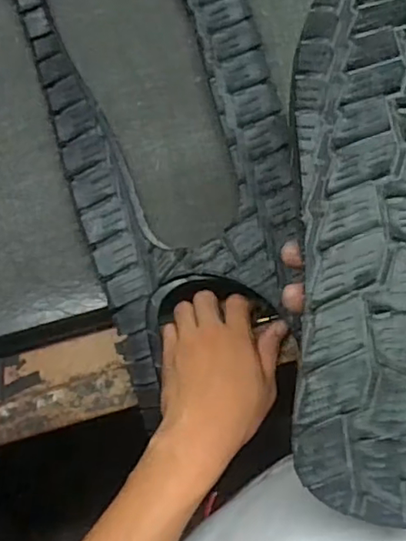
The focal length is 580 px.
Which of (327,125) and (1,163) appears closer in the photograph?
(327,125)

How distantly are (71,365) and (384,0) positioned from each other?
397 millimetres

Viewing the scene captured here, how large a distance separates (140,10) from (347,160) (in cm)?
30.6

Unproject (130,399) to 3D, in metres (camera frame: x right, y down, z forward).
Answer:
(-0.062, 0.110, 0.497)

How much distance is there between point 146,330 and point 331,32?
0.878ft

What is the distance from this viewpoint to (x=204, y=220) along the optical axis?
0.486 meters

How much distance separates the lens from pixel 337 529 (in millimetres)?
331

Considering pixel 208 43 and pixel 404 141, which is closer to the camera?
pixel 404 141

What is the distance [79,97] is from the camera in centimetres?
49.6

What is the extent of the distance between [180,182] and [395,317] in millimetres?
264

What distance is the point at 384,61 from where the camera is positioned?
307mm

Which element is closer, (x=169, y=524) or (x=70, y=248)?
(x=169, y=524)

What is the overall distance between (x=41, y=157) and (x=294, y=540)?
0.362m

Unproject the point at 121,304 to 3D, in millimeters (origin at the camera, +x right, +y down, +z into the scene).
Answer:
(-66, 27, 472)

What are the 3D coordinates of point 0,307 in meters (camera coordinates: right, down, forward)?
(-0.171, 0.031, 0.495)

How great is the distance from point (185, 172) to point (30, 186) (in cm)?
13.4

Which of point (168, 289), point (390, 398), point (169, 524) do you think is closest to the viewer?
point (390, 398)

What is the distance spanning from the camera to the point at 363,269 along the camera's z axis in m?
0.286

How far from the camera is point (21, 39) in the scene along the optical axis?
0.511 m

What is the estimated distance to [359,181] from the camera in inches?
11.50

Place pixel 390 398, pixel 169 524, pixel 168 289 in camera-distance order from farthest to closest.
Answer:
pixel 168 289
pixel 169 524
pixel 390 398

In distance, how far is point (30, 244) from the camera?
50.0 cm

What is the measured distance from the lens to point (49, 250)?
498 mm
